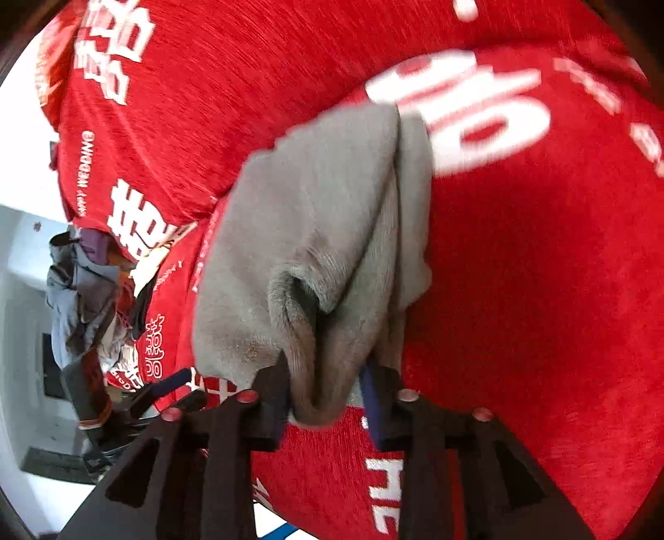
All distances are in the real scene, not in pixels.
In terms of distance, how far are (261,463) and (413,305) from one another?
19.2 cm

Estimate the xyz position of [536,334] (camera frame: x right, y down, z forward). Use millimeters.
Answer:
(99, 25, 89)

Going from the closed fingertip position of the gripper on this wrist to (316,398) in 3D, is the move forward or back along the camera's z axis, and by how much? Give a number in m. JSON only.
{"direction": "back", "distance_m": 0.026}

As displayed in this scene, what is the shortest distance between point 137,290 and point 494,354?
0.974 metres

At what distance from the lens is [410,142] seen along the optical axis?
0.156 meters

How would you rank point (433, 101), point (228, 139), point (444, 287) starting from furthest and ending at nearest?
point (228, 139), point (433, 101), point (444, 287)

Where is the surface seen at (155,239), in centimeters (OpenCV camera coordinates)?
(-51.1, -12.6, 62.3)

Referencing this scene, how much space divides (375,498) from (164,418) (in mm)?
131

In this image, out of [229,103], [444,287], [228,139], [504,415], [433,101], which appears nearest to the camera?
[504,415]

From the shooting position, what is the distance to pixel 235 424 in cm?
6.5

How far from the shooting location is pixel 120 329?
71.0cm

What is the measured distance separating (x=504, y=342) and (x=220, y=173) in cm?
45.8

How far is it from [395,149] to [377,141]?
0.014 metres

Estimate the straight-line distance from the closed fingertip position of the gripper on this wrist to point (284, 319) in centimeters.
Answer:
3.4

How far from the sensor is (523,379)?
0.088m

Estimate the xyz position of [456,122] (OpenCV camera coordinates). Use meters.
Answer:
(0.102, -0.127, 0.155)

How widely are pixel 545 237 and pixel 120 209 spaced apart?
0.874m

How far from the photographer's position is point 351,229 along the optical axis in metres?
0.132

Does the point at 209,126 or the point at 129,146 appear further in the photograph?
the point at 129,146

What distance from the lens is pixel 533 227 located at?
10.2 centimetres

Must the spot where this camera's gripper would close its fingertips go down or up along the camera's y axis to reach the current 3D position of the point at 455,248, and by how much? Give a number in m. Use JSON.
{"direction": "up", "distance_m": 0.056}

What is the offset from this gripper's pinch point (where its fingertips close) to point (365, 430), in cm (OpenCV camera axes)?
(2.1, 5.2, 0.5)

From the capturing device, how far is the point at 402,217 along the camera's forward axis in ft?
0.470

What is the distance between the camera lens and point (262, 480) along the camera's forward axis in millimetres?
179

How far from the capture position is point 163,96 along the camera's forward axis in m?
0.240

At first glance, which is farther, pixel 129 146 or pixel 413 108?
pixel 129 146

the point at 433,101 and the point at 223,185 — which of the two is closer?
the point at 433,101
